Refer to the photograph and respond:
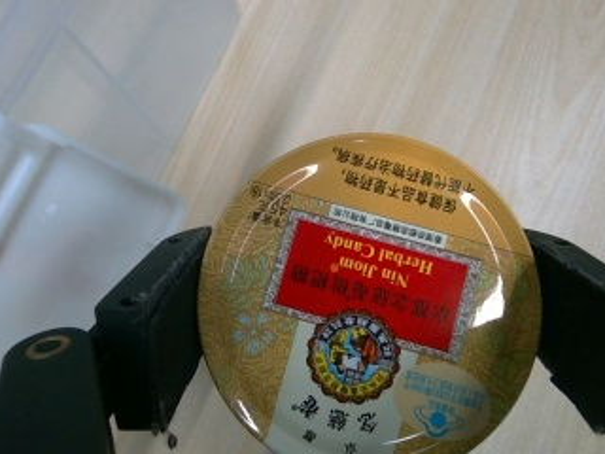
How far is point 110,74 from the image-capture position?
0.20 meters

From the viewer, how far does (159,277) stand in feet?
0.24

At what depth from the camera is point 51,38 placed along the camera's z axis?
0.678ft

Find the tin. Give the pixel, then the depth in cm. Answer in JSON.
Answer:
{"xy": [369, 299], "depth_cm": 7.7}

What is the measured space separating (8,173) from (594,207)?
0.21m

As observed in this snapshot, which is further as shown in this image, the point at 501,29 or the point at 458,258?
the point at 501,29

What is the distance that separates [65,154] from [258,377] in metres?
0.07

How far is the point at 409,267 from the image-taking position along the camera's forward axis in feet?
0.25

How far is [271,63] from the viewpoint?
19.9 centimetres

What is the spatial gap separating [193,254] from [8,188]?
0.05m

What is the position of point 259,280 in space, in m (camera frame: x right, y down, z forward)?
(-0.008, 0.010, 0.079)

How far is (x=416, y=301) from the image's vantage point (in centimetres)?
7.6

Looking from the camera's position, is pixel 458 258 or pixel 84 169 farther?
pixel 84 169

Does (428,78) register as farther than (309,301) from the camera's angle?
Yes

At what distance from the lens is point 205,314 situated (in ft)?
0.26

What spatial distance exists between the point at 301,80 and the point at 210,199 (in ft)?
0.23

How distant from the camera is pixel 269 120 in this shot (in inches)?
7.61

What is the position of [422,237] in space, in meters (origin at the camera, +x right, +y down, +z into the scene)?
(0.023, 0.002, 0.077)
